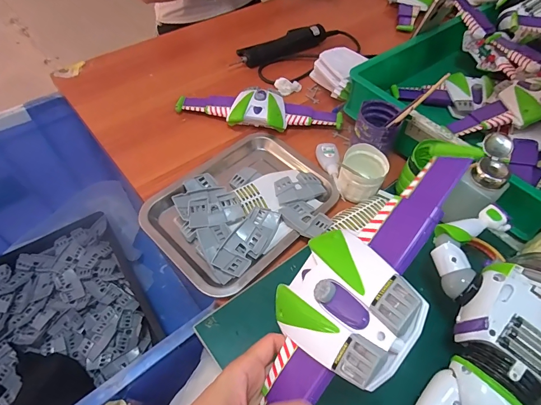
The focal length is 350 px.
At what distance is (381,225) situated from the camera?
0.267 metres

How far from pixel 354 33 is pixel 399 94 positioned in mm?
266

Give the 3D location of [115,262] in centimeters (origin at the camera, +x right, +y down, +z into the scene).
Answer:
(-35.4, 13.6, 78.9)

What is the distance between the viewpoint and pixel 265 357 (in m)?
0.270

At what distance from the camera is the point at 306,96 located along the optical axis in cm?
65.9

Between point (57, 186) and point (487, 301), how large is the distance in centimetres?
87.6

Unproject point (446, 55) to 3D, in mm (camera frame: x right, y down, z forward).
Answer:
(370, -309, 726)

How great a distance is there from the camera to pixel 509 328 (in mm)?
318

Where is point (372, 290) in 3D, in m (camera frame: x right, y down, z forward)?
(0.066, 0.057, 0.224)

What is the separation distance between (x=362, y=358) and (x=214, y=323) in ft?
0.734

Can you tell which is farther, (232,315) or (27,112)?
(27,112)

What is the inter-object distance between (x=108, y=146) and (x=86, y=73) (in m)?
0.222

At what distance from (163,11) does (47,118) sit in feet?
1.635

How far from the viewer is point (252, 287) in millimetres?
413

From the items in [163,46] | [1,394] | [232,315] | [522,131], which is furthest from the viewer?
[163,46]

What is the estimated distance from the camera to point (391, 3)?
0.890 m

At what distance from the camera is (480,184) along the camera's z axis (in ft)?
1.397

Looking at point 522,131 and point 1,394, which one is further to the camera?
point 1,394

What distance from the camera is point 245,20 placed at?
0.872 meters

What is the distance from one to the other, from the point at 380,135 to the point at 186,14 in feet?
2.500

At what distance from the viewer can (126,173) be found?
52.4 centimetres

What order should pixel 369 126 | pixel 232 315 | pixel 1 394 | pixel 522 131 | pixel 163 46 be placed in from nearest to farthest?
pixel 232 315
pixel 369 126
pixel 522 131
pixel 1 394
pixel 163 46

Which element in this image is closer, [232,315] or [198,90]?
[232,315]
